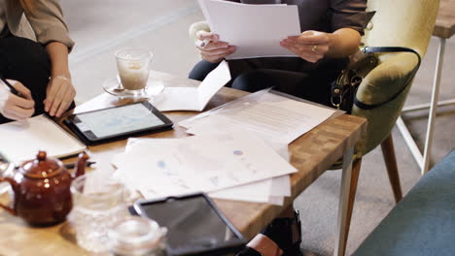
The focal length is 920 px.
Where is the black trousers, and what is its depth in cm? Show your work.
Location: (280, 76)
Edges: (191, 72), (332, 80)
Size in pixels = sqrt((332 - 191)^2 + (80 - 72)^2) = 141 px
True size: about 32.7 cm
Distance = focal length * true size / size in pixels = 920 * 32.7 / 141 = 213.4 cm
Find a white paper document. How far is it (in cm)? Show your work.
Location: (199, 164)
Edges: (116, 166), (289, 164)
Size in pixels = sqrt((289 - 116)^2 + (166 - 164)^2) = 173 px
True size: about 30.6 cm
Distance = focal length * true size / size in pixels = 920 * 30.6 / 173 = 162.7 cm
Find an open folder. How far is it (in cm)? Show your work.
Location: (194, 93)
Edges: (158, 110), (229, 74)
Size in pixels = sqrt((229 - 158)^2 + (110 - 74)^2) = 80 px
True size: about 16.5 cm
Distance = focal length * true size / size in pixels = 920 * 16.5 / 80 = 189.8 cm
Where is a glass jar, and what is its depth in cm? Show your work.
Location: (95, 210)
Edges: (92, 251), (94, 174)
Size in pixels = sqrt((94 - 92)^2 + (251 - 174)^2) = 77 px
True size: about 12.3 cm
Distance = focal length * true size / size in pixels = 920 * 12.3 / 77 = 147.0 cm
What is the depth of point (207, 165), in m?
1.622
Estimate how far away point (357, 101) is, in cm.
206.1
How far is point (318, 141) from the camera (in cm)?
172.9
